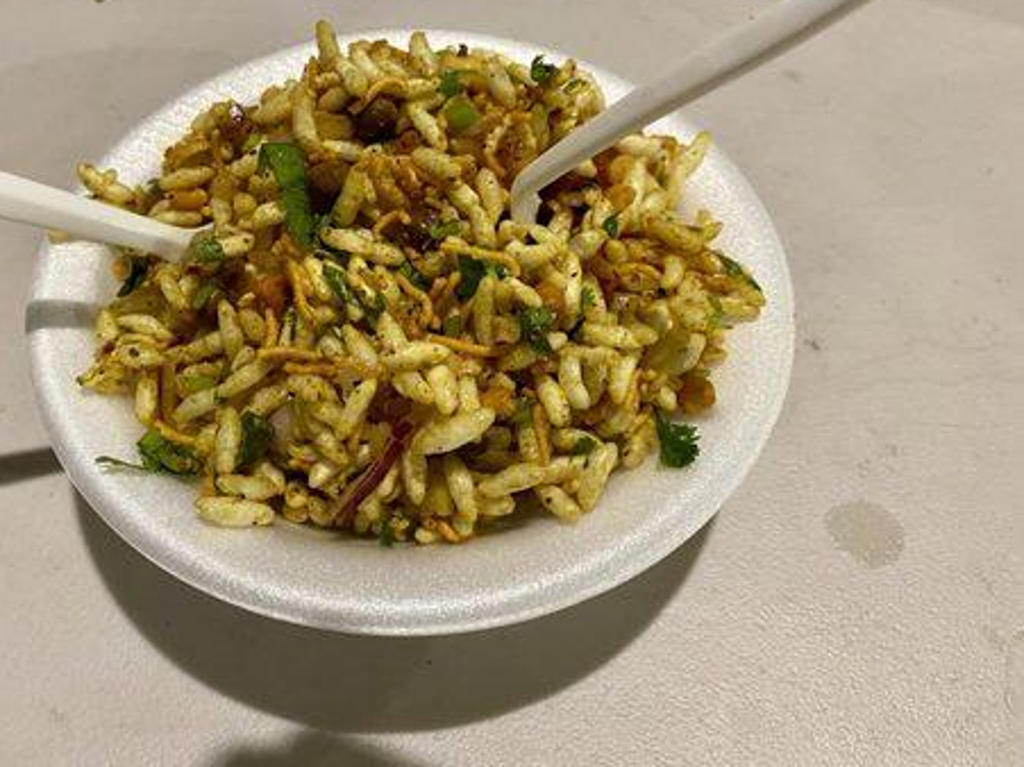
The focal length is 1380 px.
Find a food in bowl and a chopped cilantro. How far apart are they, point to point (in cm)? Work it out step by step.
Food in bowl: pixel (414, 302), depth ≈ 30.1 cm
Chopped cilantro: pixel (291, 189), depth ≈ 30.9 cm
Difference across the image ≈ 3.8 cm
Depth difference = 30.9 − 30.1 = 0.8 cm
Straight-line distance = √(difference across the image² + depth difference²) = √(3.8² + 0.8²) = 3.9 cm
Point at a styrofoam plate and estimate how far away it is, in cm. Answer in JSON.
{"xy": [403, 568], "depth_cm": 28.6}
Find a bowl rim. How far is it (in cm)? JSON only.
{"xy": [468, 613], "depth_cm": 27.6}
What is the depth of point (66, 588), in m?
0.34
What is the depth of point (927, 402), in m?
0.38
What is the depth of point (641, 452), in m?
0.30
